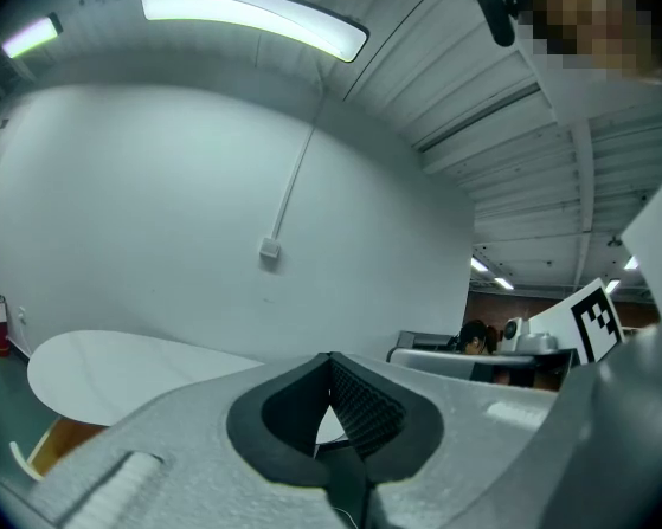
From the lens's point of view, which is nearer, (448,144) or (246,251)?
(246,251)

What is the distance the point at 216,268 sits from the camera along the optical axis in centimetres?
79.7

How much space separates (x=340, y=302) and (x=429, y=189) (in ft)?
4.188

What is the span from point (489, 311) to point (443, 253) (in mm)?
4851

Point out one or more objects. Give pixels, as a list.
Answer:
- table [110,375]

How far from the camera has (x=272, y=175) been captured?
35.87 inches

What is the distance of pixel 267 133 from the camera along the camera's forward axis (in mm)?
894

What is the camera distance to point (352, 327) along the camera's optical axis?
1085 mm

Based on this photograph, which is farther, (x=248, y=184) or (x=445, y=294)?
(x=445, y=294)

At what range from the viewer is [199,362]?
623 millimetres

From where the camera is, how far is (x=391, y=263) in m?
1.216

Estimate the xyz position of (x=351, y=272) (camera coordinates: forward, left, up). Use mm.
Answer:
(1086, -123, -51)

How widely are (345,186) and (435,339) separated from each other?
133.3 centimetres

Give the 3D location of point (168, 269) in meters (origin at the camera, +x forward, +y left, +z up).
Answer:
(0.702, 0.794, -0.019)

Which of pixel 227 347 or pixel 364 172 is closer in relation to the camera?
pixel 227 347

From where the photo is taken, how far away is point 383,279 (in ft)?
3.891

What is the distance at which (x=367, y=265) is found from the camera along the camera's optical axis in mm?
1135

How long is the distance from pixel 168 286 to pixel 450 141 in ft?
7.013
